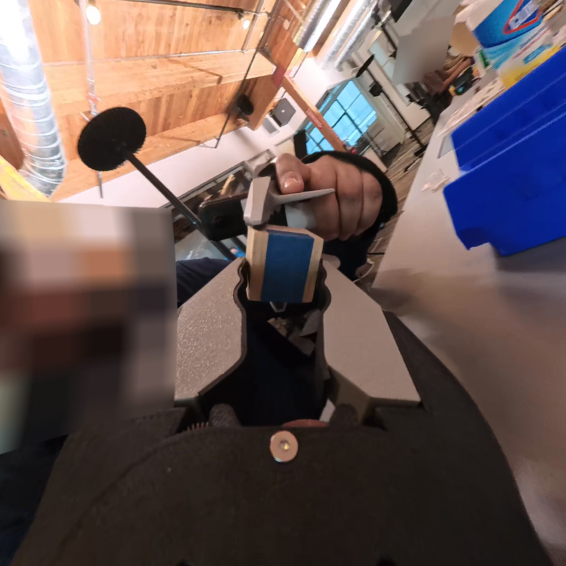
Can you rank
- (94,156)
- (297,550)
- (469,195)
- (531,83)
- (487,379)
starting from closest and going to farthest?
(297,550) → (487,379) → (469,195) → (531,83) → (94,156)

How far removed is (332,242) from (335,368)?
233 mm

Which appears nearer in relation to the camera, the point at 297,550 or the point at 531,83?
the point at 297,550

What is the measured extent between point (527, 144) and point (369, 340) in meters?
0.215

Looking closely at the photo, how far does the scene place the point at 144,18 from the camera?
8.141ft

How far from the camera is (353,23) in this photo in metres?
4.382

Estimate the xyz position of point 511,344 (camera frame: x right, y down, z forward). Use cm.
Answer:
(17.0, 4.6, 17.7)

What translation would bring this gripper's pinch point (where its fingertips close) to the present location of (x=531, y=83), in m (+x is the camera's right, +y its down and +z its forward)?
(0.297, -0.224, 0.131)

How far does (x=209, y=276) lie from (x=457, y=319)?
36.0 cm

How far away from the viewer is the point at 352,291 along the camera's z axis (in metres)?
0.104

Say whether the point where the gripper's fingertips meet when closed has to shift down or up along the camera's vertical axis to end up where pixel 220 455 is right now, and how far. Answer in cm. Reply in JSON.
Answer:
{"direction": "down", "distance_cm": 4.9}

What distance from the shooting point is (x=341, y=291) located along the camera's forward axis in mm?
104

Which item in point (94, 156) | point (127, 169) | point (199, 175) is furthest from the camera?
point (199, 175)

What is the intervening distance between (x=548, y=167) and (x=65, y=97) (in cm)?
336.2

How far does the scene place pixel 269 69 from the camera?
4224mm

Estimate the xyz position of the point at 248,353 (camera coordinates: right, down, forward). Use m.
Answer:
(-0.056, 0.114, 0.385)

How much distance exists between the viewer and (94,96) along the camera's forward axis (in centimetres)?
222.2

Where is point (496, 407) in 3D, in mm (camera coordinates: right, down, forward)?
(140, 81, 155)

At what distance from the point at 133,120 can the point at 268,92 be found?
447.6cm

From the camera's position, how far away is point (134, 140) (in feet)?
4.504

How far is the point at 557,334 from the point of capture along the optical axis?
0.528 ft

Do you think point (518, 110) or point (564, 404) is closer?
point (564, 404)

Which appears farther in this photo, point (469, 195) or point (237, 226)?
point (237, 226)

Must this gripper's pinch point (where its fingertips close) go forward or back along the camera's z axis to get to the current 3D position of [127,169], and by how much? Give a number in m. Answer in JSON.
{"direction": "forward", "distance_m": 3.376}

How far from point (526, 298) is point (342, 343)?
213 mm

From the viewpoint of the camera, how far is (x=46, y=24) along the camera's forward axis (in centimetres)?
192.3

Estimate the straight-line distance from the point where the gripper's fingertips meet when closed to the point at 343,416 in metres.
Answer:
0.107
